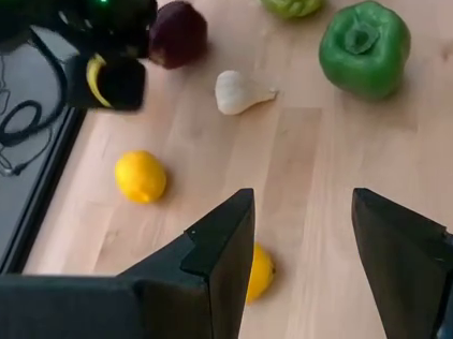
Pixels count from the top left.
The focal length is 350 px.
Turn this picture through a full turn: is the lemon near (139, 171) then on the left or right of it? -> left
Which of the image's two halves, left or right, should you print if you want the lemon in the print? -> left
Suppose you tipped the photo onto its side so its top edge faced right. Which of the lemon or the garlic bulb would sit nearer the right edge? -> the garlic bulb
